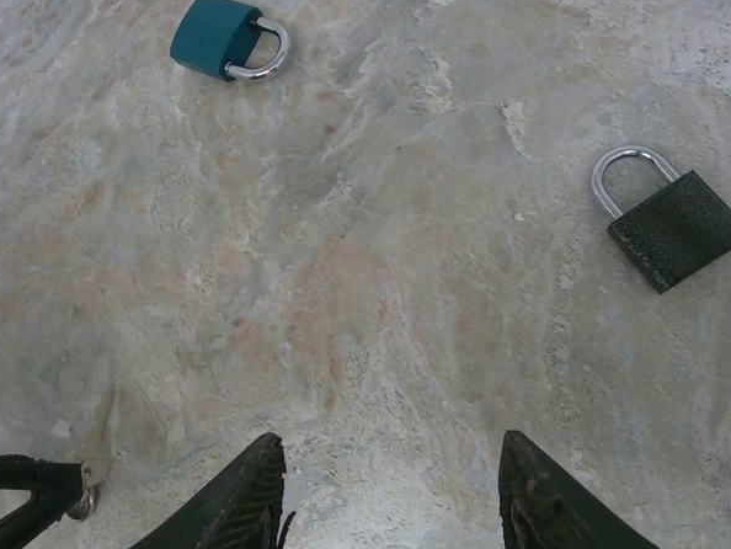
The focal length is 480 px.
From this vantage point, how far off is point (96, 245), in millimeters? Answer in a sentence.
It's roughly 247 mm from the lens.

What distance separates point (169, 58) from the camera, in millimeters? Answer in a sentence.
That's 258 mm.

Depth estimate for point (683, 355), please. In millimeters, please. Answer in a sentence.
It's about 152 mm away.

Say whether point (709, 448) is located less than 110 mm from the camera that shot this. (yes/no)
No.

